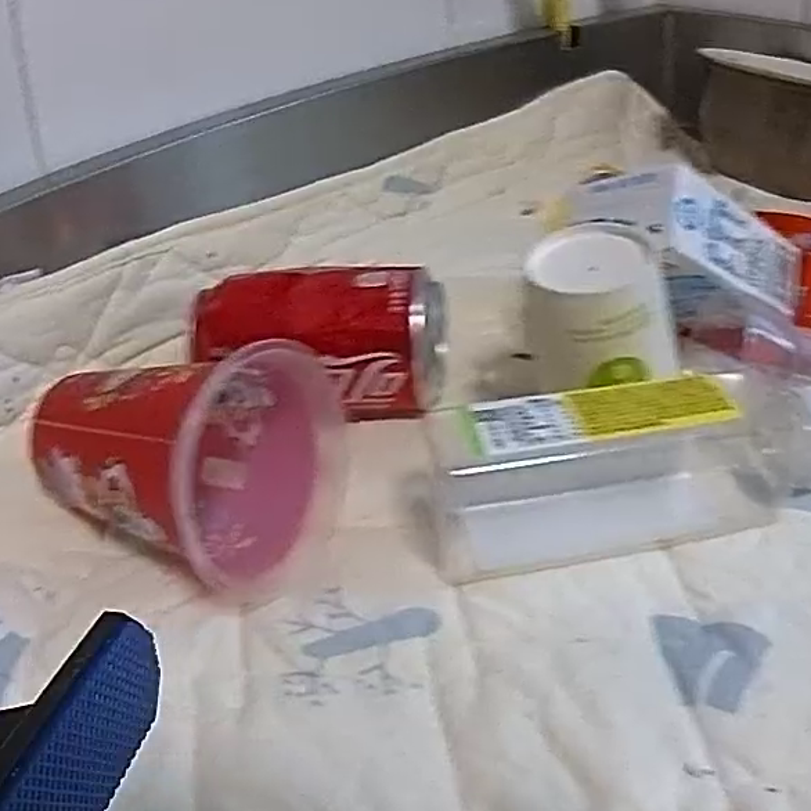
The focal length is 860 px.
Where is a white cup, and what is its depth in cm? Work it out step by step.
Position in the image: (601, 317)
Endpoints: (522, 315), (665, 295)
Size in the image = √((665 - 522)² + (315 - 295)²) = 144 px
Real size ≈ 5.6 cm
Distance = focal length · real size / size in the image = 860 · 5.6 / 144 = 33.4 cm
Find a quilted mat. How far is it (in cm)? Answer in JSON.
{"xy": [494, 802], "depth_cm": 22.4}
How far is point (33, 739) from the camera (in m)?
0.077
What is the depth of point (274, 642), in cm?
27.6
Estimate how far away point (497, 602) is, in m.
0.293
